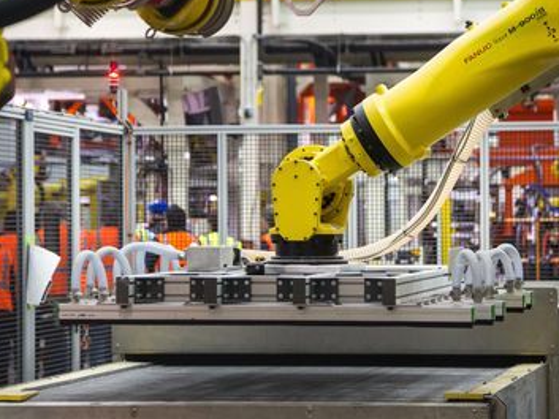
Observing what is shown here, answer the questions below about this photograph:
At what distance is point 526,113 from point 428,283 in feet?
30.7

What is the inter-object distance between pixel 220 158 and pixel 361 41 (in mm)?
5998

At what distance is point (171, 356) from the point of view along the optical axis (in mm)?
5814

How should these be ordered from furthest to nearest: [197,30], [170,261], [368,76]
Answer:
[368,76], [170,261], [197,30]

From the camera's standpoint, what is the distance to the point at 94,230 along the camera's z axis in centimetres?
697

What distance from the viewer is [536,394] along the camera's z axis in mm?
5075

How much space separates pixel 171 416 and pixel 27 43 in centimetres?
982

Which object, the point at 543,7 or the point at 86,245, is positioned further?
the point at 86,245

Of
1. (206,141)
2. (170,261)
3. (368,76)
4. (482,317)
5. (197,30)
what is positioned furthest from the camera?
(368,76)

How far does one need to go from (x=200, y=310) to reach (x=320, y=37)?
8668 millimetres

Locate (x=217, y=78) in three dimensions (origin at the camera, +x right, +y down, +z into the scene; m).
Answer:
(-0.66, -1.41, 15.07)

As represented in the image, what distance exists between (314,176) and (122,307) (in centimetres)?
104

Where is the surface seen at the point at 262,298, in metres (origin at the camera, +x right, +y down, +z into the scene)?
(-0.06, 0.30, 4.79)

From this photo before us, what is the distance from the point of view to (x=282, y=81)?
45.3ft

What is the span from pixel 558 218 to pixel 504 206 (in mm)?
646

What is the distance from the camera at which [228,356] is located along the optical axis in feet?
18.9

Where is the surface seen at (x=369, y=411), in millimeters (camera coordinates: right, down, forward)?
(275, 616, 4264)

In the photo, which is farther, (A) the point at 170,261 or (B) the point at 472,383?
(A) the point at 170,261

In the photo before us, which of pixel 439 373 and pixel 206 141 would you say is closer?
pixel 439 373

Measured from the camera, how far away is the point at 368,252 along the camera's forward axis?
699cm

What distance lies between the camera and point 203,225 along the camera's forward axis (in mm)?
7780

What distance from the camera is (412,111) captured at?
501cm

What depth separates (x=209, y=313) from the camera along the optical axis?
186 inches
